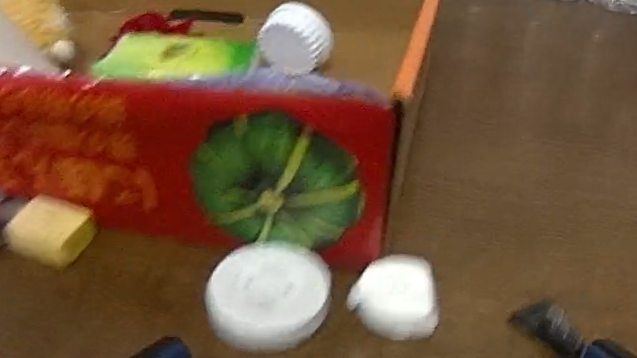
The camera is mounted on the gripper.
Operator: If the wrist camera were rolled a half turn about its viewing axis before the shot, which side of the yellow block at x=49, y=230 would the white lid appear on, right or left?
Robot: Left.
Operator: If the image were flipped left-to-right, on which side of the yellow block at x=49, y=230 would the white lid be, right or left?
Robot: Left.
